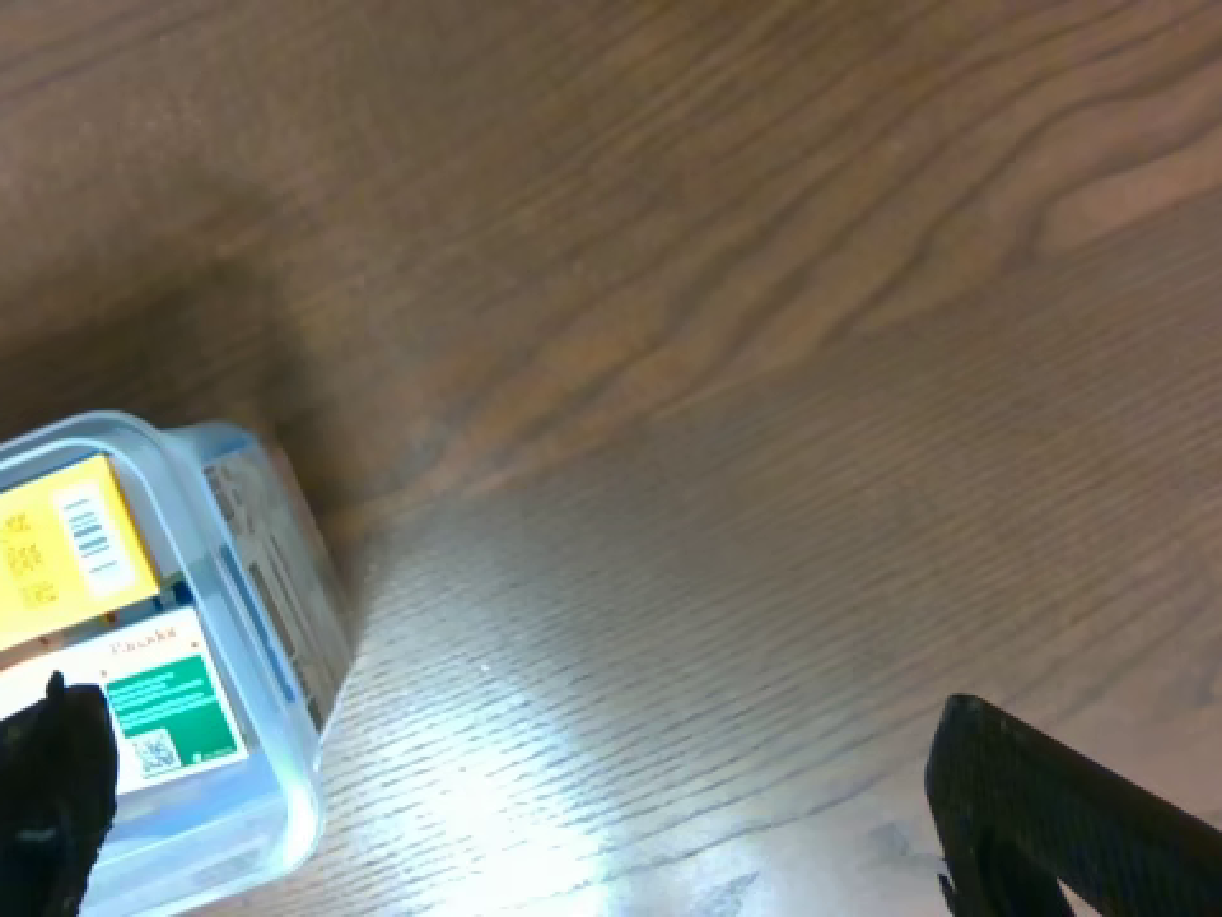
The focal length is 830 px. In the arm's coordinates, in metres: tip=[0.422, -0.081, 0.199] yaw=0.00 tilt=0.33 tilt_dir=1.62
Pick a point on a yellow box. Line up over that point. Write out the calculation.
Yellow box: at (26, 561)
Where the gripper would land: (533, 493)
Gap right in the picture ~ -0.133 m
Gap up in the picture ~ -0.006 m
Picture right, in the arm's axes = (cos(yaw), sin(yaw)) = (cos(0.00), sin(0.00)) = (1.000, 0.000)
Picture up, in the arm's axes = (-sin(yaw), cos(yaw)) = (0.000, 1.000)
Move = gap right * picture right + gap up * picture up = -0.133 * (1.000, 0.000) + (-0.006) * (0.000, 1.000) = (-0.133, -0.006) m
Target = tip + move = (0.422, -0.081) + (-0.133, -0.006) = (0.289, -0.087) m
Length of the move = sqrt((-0.133)**2 + (-0.006)**2) = 0.133 m
Lined up before the move (within 0.02 m)? 0.133 >= 0.02, so no
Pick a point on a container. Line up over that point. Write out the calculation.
Container: at (217, 829)
Where the gripper would land: (533, 493)
Gap right in the picture ~ -0.098 m
Gap up in the picture ~ -0.098 m
Picture right, in the arm's axes = (cos(yaw), sin(yaw)) = (cos(0.00), sin(0.00)) = (1.000, 0.000)
Picture up, in the arm's axes = (-sin(yaw), cos(yaw)) = (0.000, 1.000)
Move = gap right * picture right + gap up * picture up = -0.098 * (1.000, 0.000) + (-0.098) * (0.000, 1.000) = (-0.098, -0.098) m
Target = tip + move = (0.422, -0.081) + (-0.098, -0.098) = (0.324, -0.179) m
Length of the move = sqrt((-0.098)**2 + (-0.098)**2) = 0.139 m
Lined up before the move (within 0.02 m)? 0.139 >= 0.02, so no
